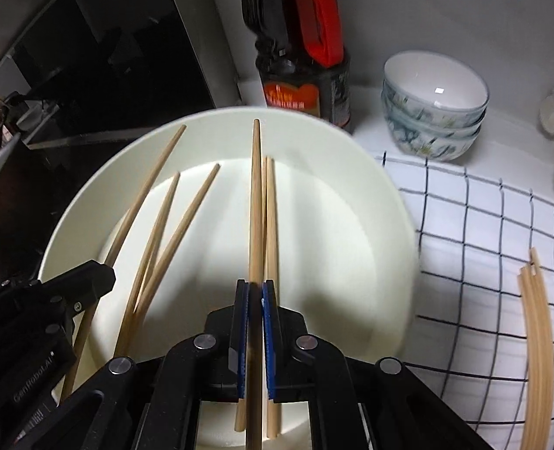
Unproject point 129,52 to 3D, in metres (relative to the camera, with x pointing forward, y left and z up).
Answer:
(0.259, 0.187, 0.229)

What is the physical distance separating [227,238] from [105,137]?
39.6cm

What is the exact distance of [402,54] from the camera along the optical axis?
0.23m

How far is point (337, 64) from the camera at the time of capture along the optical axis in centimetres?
22.1

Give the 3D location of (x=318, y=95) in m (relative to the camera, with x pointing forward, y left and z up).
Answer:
(0.239, -0.043, 0.126)

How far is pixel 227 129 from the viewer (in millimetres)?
244

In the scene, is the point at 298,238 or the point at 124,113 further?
the point at 124,113

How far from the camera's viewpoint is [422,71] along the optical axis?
0.23 meters

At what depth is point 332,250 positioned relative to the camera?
0.20m

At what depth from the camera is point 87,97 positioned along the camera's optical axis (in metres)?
0.35

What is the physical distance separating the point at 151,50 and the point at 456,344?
44.0 centimetres

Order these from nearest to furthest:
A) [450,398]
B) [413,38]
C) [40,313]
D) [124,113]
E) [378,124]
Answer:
[40,313]
[450,398]
[413,38]
[378,124]
[124,113]

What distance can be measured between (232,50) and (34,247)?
364 mm

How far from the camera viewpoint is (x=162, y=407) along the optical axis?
4.7 cm

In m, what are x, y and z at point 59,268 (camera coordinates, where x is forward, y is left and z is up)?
(0.185, 0.198, -0.040)

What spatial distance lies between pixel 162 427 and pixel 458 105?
30.2 centimetres

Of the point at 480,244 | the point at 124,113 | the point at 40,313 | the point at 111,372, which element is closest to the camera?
the point at 111,372

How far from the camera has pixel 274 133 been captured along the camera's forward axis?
0.770ft

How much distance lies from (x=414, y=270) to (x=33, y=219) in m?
0.35

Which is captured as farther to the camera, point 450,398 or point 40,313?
point 450,398

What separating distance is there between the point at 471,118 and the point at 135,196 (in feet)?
1.14

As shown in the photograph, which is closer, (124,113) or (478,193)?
(478,193)

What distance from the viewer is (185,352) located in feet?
0.23
